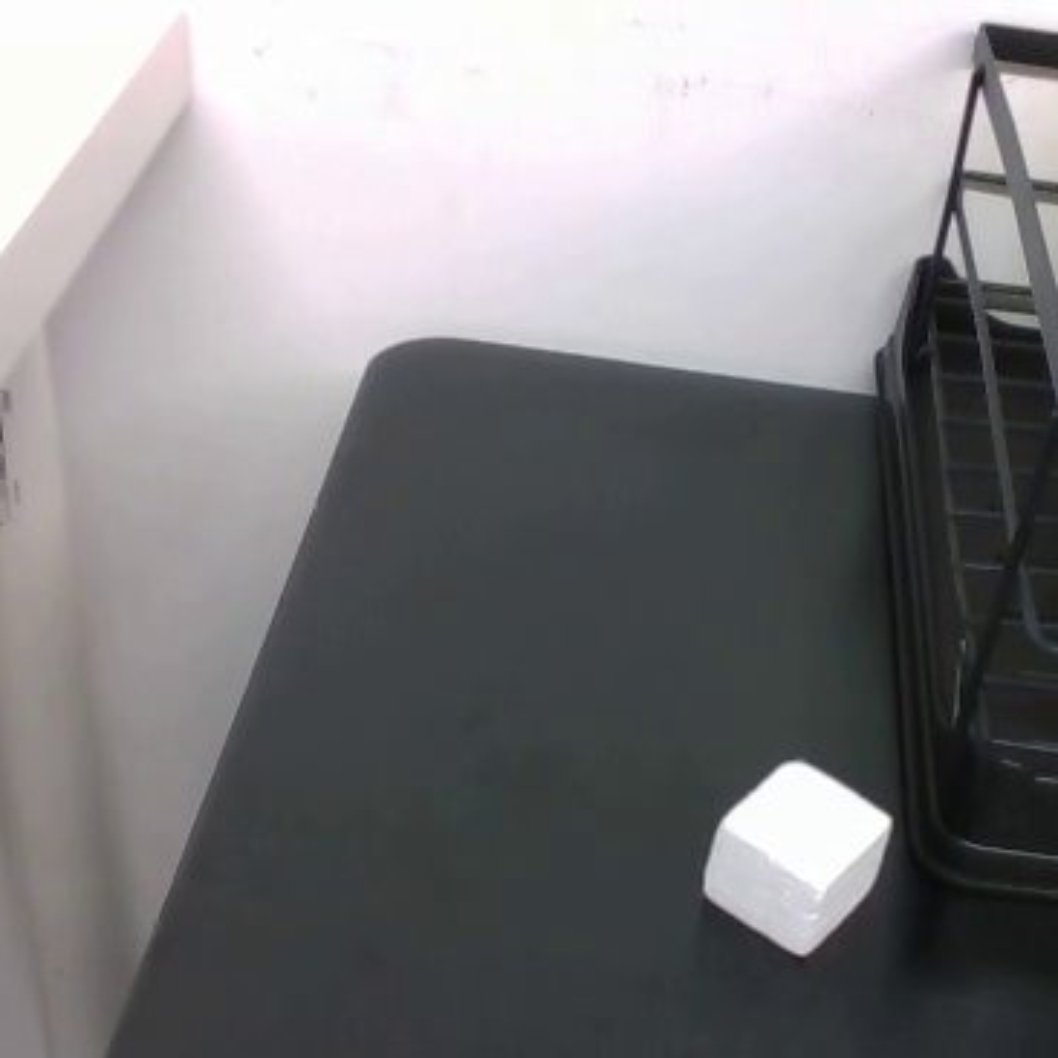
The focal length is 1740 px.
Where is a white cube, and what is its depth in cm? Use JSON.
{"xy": [796, 859], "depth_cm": 45.0}
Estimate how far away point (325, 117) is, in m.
0.69
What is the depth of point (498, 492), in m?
0.62
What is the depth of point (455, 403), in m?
0.67
